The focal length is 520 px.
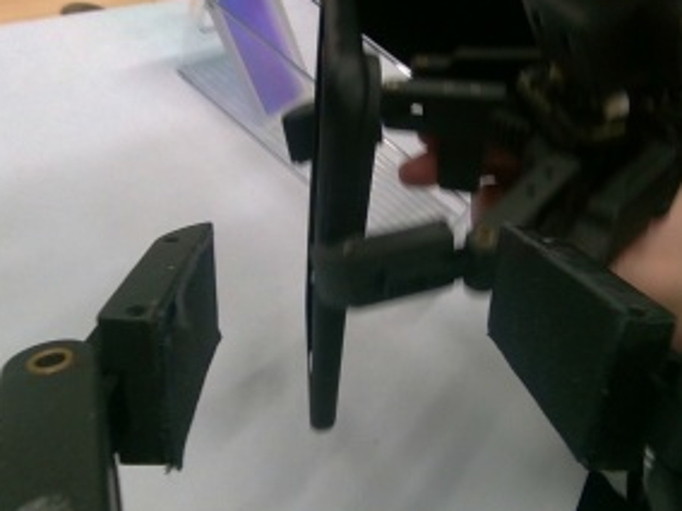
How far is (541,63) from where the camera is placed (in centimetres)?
20.1

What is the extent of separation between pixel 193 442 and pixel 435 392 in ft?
0.497

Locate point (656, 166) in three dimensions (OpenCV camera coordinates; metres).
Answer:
(0.094, -0.026, 0.162)

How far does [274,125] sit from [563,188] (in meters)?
0.292

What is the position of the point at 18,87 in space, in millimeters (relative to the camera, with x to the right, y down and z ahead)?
(-215, -112, 330)

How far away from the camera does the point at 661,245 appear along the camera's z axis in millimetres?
199

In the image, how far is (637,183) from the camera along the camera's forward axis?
6.38 inches

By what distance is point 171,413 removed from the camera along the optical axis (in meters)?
0.077

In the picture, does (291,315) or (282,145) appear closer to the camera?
(291,315)

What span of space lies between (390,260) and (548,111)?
0.085 meters

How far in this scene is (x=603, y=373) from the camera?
78 millimetres

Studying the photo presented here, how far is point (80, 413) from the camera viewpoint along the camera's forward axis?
0.058 m

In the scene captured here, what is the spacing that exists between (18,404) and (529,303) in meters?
0.083

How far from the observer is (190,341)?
0.087 meters

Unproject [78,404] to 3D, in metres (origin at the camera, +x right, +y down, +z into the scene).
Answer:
(-0.032, 0.018, 0.060)

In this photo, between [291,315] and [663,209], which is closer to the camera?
[663,209]

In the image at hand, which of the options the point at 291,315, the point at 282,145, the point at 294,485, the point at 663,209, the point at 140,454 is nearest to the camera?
the point at 140,454

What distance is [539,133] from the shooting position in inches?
7.41

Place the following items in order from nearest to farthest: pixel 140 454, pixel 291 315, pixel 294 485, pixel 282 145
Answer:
pixel 140 454 → pixel 294 485 → pixel 291 315 → pixel 282 145

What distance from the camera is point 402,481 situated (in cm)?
27.9

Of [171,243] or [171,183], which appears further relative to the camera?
[171,183]

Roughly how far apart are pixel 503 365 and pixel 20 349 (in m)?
0.292

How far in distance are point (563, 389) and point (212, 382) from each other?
0.210 m
